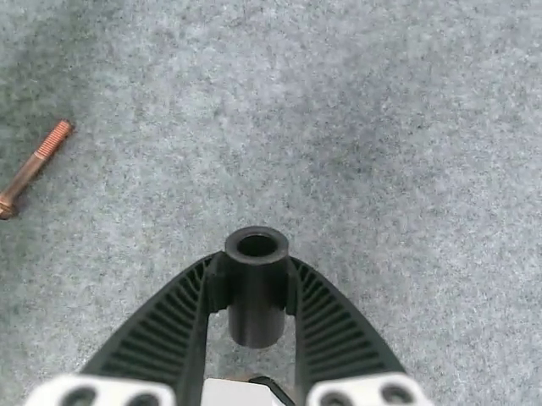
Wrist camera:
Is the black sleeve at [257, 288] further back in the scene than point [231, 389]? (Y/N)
N
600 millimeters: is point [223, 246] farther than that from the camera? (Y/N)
N
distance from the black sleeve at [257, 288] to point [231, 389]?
157 millimeters
